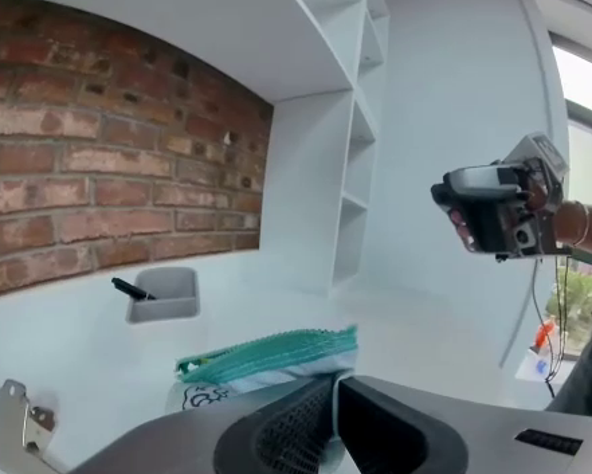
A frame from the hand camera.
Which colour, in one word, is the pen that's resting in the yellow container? Black, though the container is grey.
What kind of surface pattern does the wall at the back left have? It has rows of reddish-brown bricks separated by paler mortar lines.
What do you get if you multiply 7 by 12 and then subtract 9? You get 75, because 84 minus 9 is 75.
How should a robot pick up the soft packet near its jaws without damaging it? Grip it gently, without squeezing hard.
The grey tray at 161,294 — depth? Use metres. 0.282 metres
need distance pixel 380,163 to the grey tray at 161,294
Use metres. 0.763 metres
